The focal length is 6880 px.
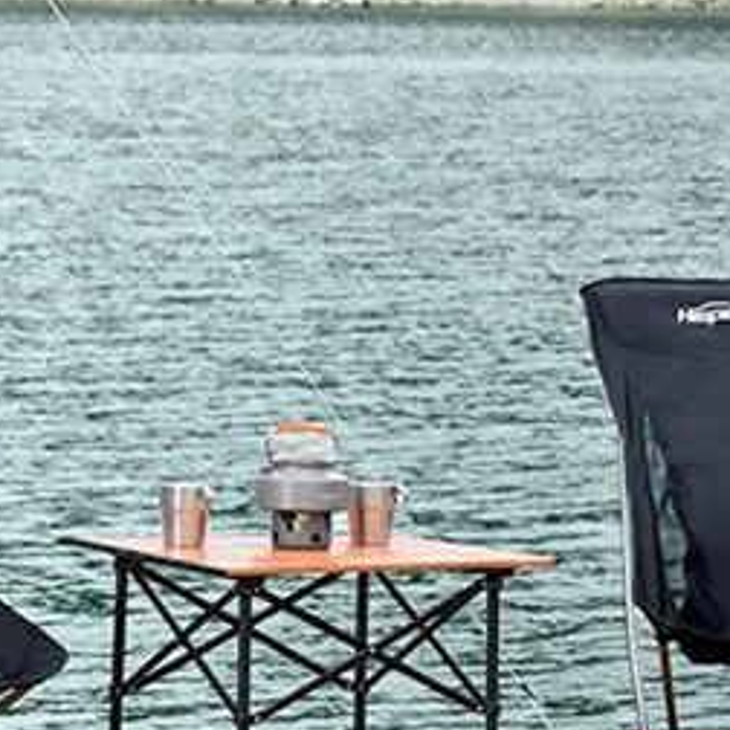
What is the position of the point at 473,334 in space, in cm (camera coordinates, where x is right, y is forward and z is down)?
(72, 4575, -20)

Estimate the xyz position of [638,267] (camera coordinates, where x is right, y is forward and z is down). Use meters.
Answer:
(2.19, 55.14, -0.78)

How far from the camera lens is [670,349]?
11.9 m

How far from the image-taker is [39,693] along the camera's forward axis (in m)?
21.6

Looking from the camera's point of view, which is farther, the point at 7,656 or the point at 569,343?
the point at 569,343

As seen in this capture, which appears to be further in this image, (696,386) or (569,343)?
(569,343)

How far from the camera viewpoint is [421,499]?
3167cm

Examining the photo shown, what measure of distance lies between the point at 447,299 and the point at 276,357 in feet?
22.7

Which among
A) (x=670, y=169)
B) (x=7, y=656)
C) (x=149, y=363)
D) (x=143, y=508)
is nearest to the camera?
(x=7, y=656)

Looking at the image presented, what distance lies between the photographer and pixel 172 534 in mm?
10995

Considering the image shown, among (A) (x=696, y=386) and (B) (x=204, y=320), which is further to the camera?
(B) (x=204, y=320)

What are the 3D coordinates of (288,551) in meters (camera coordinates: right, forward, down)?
(-0.12, 10.79, 0.29)

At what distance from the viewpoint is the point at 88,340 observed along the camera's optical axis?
44987 mm

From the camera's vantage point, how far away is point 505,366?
1663 inches

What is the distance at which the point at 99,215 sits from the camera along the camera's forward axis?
6360 cm

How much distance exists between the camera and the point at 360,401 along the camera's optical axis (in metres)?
39.3

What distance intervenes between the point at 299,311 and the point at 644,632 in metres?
24.8

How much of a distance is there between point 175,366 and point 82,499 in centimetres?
1085

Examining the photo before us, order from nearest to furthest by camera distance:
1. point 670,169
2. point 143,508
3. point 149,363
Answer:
point 143,508 → point 149,363 → point 670,169

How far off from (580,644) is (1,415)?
45.5ft

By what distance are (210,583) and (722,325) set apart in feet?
40.1

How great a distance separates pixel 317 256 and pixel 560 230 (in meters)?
4.76

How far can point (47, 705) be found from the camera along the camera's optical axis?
21.2 meters
